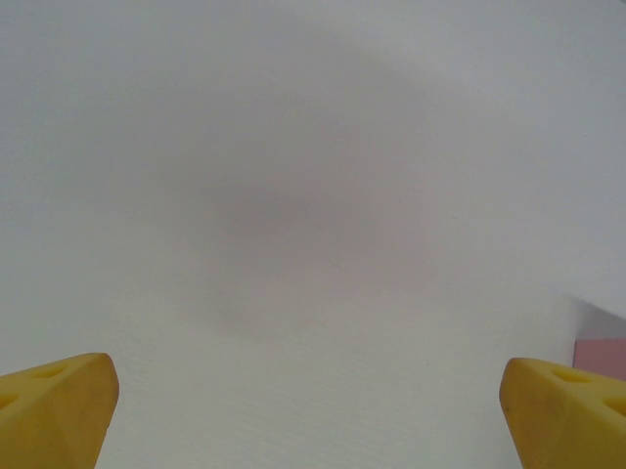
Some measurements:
Looking at point (x=409, y=17) and point (x=418, y=390), what sits nearer the lens is point (x=418, y=390).
Relative to the camera, point (x=78, y=209) sits at a depth of 209 mm.
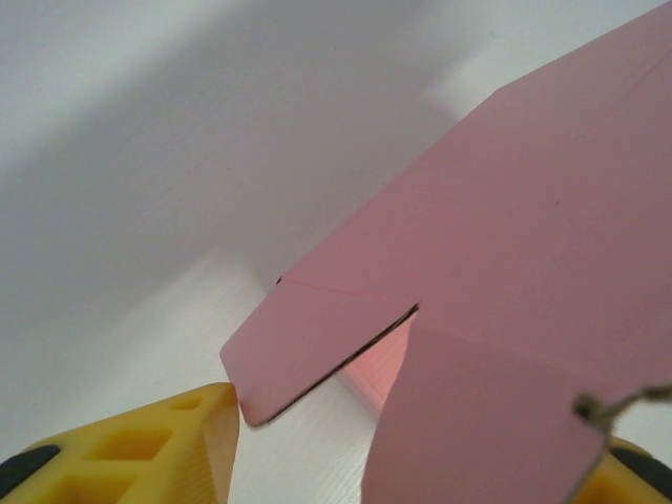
Relative to the camera, point (x=33, y=130) sits at a depth of 191 mm.
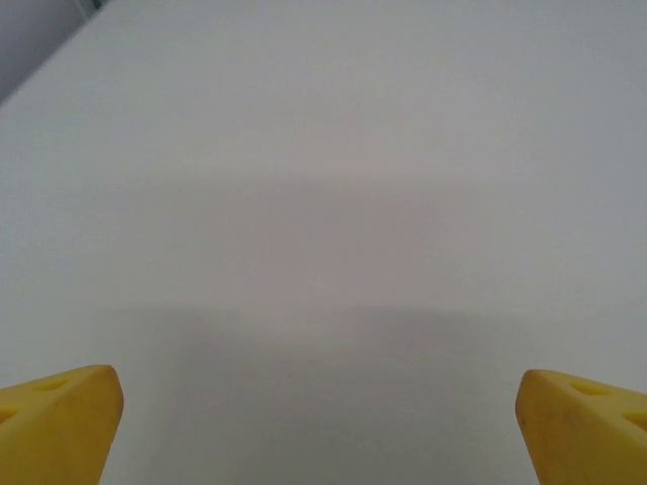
Relative to the camera, point (x=627, y=278) sits at a depth of 162 mm.
